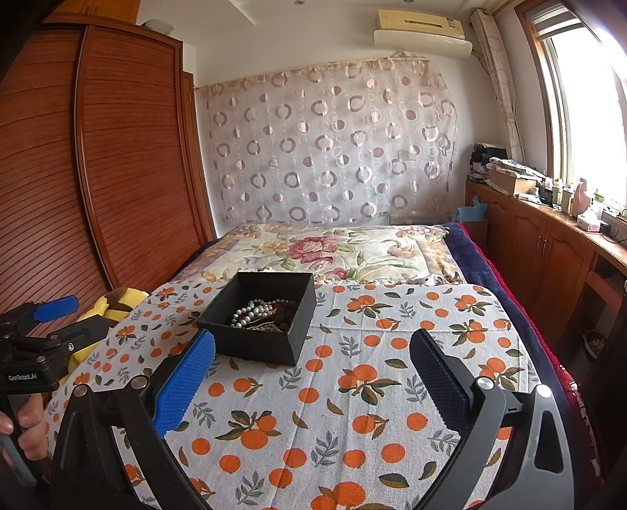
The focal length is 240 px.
Not the pixel distance, the real one: how far is the louvered reddish-wood wardrobe near (117, 165) from the floral quilt near (333, 246), in centimetres?
Roughly 113 centimeters.
which is nearer, the louvered reddish-wood wardrobe near (117, 165) or the point at (482, 250)
The louvered reddish-wood wardrobe near (117, 165).
What's the depth to the floral quilt near (333, 246), in centimetres?
Roughly 123 centimeters.
How far is the point at (391, 189) from me, looking through this camera, in centimetres?
Roughly 199 centimeters.
